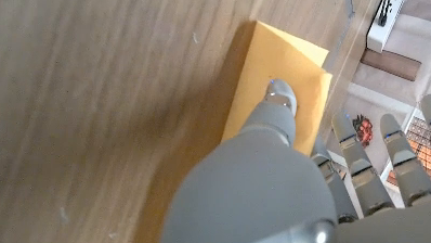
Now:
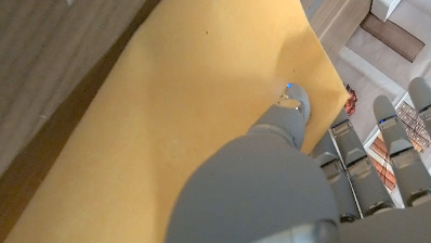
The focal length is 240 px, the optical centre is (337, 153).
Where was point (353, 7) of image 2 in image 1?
[353, 50]
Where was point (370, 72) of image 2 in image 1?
[379, 99]
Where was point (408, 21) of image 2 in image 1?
[402, 46]
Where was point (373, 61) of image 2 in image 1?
[378, 89]
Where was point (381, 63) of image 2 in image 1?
[387, 89]
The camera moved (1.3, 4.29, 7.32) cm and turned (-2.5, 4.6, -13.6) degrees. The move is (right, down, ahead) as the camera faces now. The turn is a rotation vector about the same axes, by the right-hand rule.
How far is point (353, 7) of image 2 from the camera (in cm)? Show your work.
In image 1: (353, 50)
Lens distortion: small, but non-square pixels can throw off triangulation
Estimated depth ≈ 48.8 cm
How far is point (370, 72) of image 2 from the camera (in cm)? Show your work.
In image 1: (379, 99)
Lens distortion: small, but non-square pixels can throw off triangulation
Estimated depth ≈ 60.3 cm
